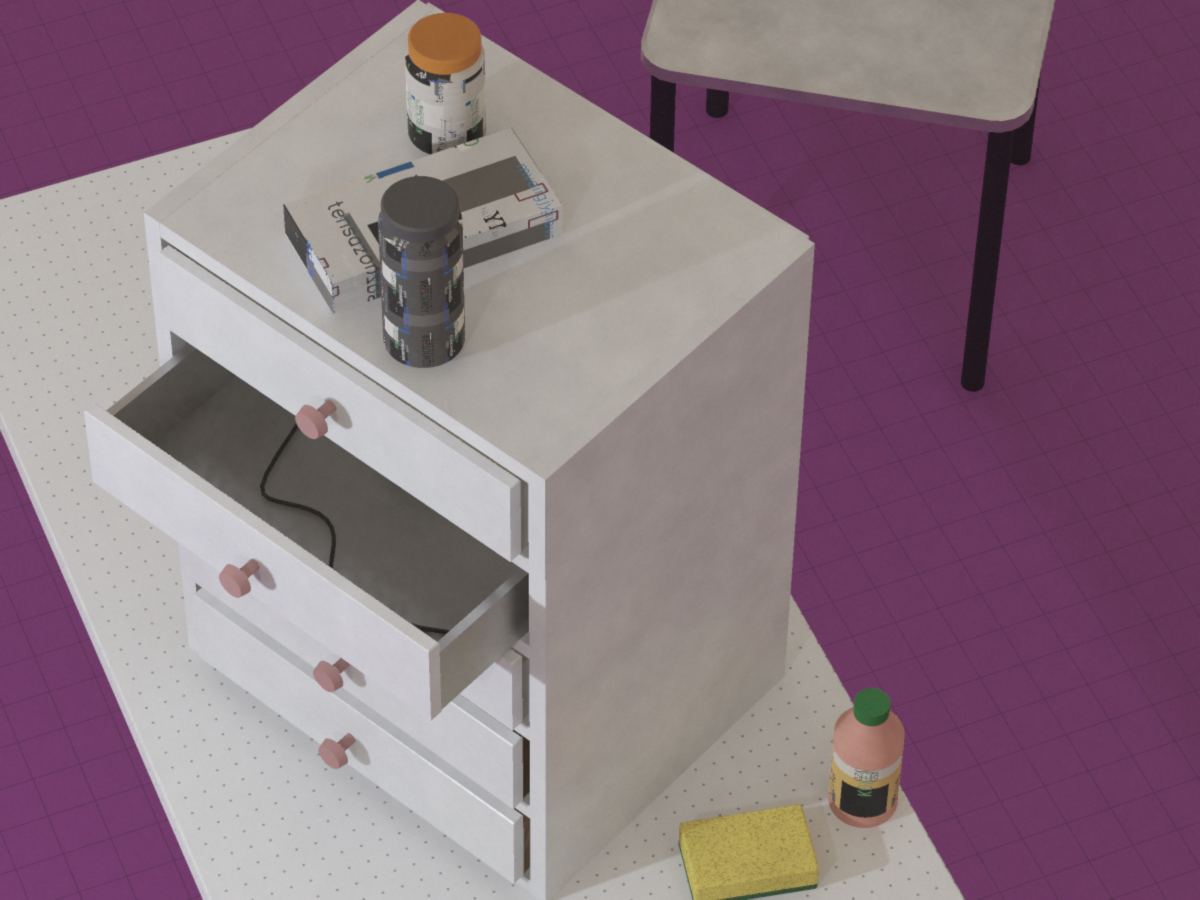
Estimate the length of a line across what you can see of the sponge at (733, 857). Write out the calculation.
Real size ≈ 10.9 cm
Edges: (684, 865), (812, 845)
Apparent size = √((812 − 684)² + (865 − 845)²) = 130 px
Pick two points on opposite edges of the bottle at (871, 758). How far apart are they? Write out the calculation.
Real size ≈ 5.7 cm
Edges: (832, 754), (901, 761)
Apparent size = √((901 − 832)² + (761 − 754)²) = 69 px
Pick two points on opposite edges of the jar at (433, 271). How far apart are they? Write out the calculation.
Real size ≈ 6.1 cm
Edges: (380, 272), (463, 271)
Apparent size = √((463 − 380)² + (272 − 271)²) = 83 px
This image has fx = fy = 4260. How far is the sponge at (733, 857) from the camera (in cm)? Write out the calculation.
Distance from the camera = focal length × real size ÷ apparent size = 4260 × 10.9 ÷ 130 = 357.2 cm
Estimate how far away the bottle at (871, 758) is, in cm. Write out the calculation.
Distance from the camera = focal length × real size ÷ apparent size = 4260 × 5.7 ÷ 69 = 351.9 cm
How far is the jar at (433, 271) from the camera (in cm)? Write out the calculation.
Distance from the camera = focal length × real size ÷ apparent size = 4260 × 6.1 ÷ 83 = 313.1 cm
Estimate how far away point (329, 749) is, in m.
3.551
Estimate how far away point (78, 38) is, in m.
5.378
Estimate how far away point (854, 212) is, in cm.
519.4
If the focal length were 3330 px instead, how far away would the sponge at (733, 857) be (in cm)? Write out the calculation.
Distance from the camera = focal length × real size ÷ apparent size = 3330 × 10.9 ÷ 130 = 279.2 cm
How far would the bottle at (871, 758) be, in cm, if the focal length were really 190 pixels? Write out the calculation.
Distance from the camera = focal length × real size ÷ apparent size = 190 × 5.7 ÷ 69 = 15.7 cm
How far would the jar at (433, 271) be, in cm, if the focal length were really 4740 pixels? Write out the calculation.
Distance from the camera = focal length × real size ÷ apparent size = 4740 × 6.1 ÷ 83 = 348.4 cm
